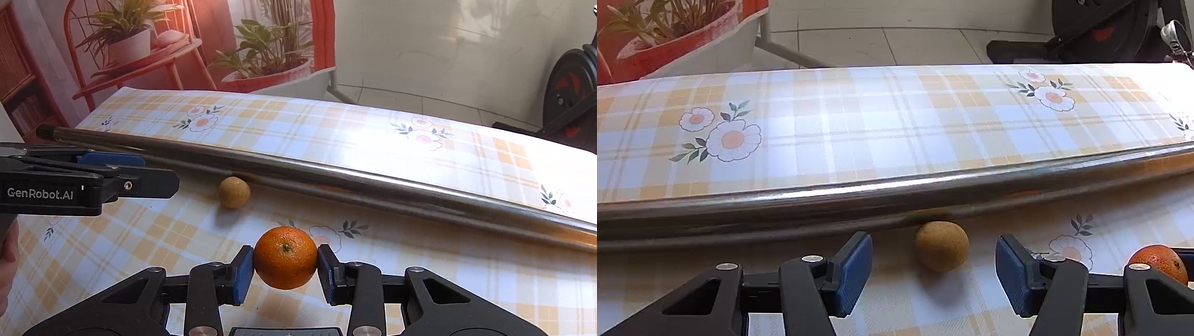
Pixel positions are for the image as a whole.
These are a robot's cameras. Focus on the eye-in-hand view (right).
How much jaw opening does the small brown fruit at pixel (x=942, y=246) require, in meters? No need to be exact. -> I'd say 0.03 meters.
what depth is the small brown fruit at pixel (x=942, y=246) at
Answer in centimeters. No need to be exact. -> Depth: 18 centimeters.
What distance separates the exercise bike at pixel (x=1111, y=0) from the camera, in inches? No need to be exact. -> That's 40 inches.
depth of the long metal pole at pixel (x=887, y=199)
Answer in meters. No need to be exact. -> About 0.19 meters from the camera.
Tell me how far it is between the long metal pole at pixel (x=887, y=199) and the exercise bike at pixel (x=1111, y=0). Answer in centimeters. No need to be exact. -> It's about 108 centimeters.
